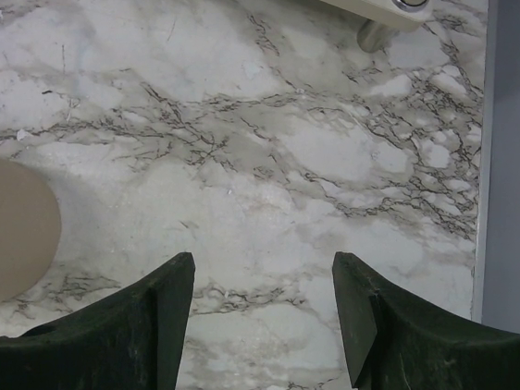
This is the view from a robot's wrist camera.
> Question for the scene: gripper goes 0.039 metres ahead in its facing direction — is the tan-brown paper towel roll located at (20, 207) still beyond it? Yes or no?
Yes
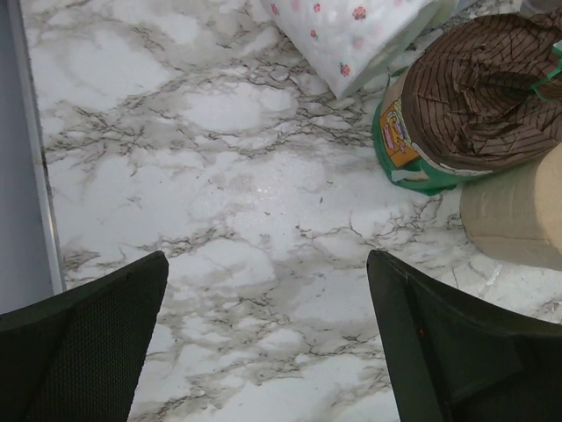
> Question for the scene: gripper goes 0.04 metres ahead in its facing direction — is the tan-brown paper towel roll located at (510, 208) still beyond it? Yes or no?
Yes
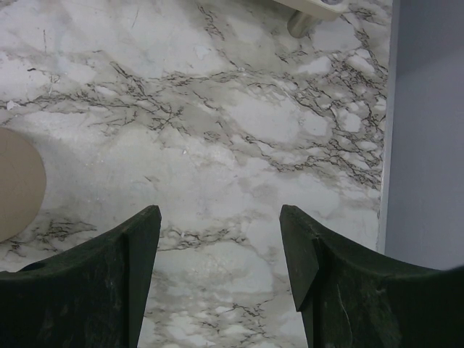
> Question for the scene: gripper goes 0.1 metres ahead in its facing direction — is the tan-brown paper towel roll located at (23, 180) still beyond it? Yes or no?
No
